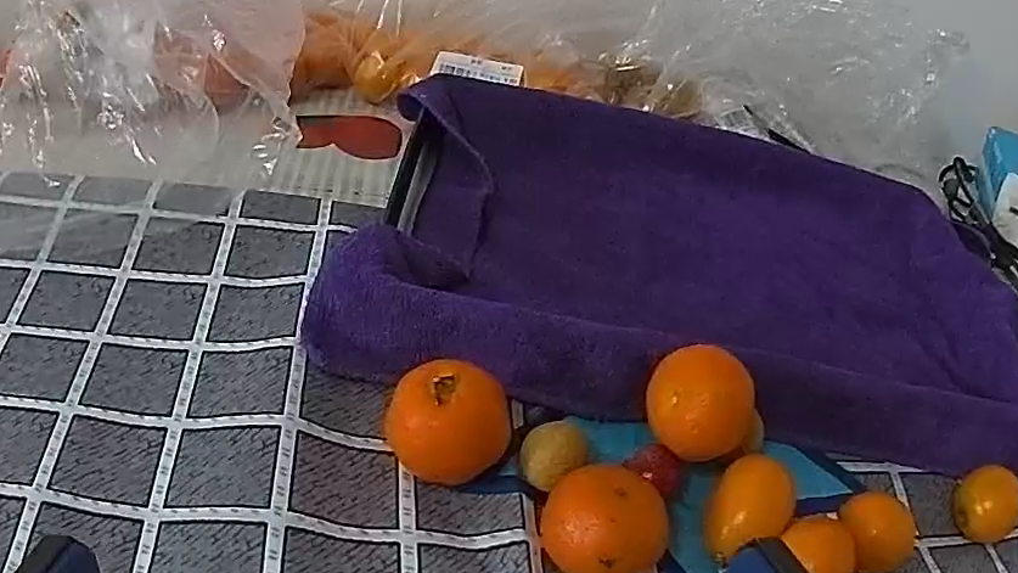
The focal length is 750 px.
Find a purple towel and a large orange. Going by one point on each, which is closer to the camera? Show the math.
Purple towel: pixel (579, 239), depth ~ 36.2 cm
Large orange: pixel (443, 426), depth ~ 23.6 cm
Comparison: 23.6 < 36.2
Answer: large orange
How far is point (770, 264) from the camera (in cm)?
36.7
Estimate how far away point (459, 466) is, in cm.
24.0
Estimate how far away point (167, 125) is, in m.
0.360
